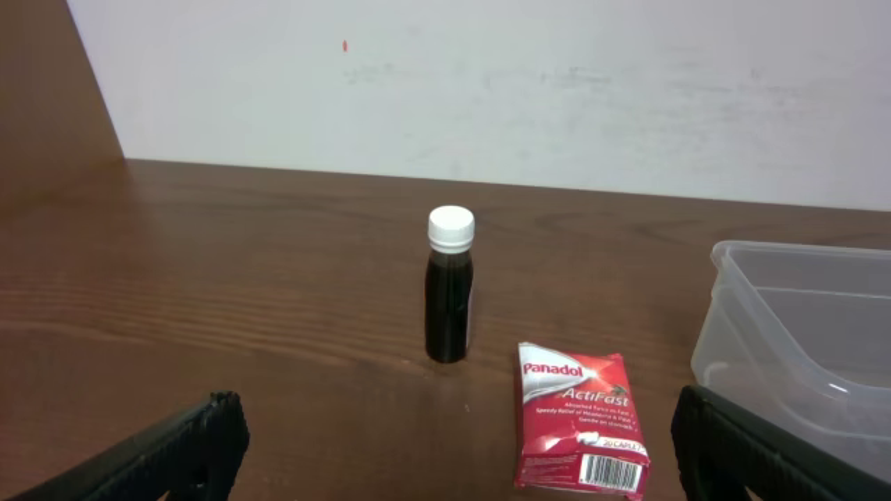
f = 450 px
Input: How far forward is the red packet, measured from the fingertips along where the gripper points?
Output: Around 0.098 meters.
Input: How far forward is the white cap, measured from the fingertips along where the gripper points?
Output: Around 0.190 meters.
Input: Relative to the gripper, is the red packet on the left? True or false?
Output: False.
